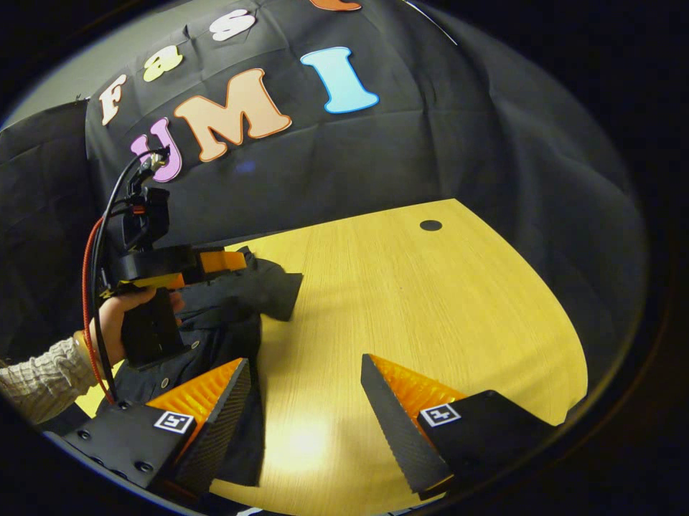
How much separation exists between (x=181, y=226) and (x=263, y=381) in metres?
0.893

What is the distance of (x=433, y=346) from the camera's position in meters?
0.282

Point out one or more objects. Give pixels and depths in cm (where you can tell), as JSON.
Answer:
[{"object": "knitted sleeve", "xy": [39, 376]}, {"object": "garment", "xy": [251, 294], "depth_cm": 41.0}]

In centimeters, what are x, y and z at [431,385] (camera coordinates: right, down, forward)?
(5.0, 7.3, 10.1)

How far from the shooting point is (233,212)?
2.636 ft

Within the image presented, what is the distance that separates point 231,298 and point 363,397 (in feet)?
1.015

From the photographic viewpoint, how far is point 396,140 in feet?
2.090

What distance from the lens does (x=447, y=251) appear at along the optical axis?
0.457 m

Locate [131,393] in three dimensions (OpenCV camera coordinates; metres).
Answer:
(-0.360, 0.266, 0.213)

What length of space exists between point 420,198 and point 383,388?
2.403 ft

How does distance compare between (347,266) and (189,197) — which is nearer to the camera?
(347,266)

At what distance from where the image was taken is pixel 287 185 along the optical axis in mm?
747

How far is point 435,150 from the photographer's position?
0.635 metres

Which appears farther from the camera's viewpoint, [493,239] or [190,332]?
[493,239]

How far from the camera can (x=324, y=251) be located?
0.548m

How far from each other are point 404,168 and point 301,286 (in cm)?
53.0

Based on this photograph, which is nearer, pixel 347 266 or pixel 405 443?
pixel 405 443

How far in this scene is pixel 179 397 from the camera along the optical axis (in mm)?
73
